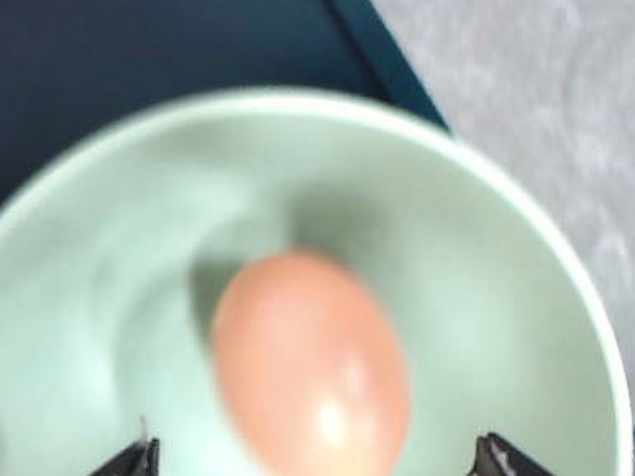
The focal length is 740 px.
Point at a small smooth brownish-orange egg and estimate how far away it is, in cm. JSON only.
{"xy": [312, 379], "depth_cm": 16.6}
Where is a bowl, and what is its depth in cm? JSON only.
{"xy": [64, 342], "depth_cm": 16.9}
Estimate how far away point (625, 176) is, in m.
0.225
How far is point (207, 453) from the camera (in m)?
0.198
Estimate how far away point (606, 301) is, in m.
0.221
